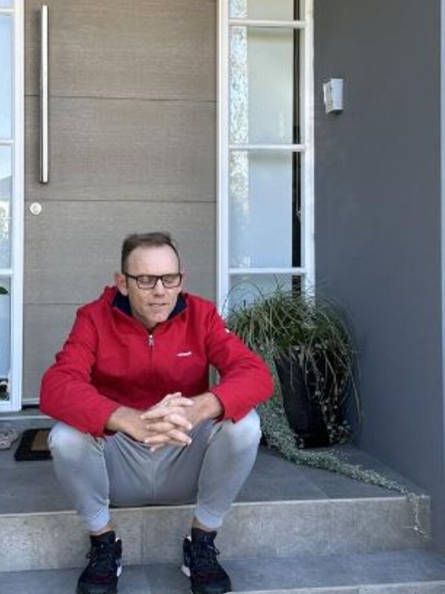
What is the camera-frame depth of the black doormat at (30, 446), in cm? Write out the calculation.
Edges: (14, 456), (51, 456)
True size parallel to the image plane: about 14.7 cm
Apparent size = 51 - 14 = 37 px
Focal length: about 810 px
Distance = focal length * true size / apparent size = 810 * 14.7 / 37 = 321.8 cm
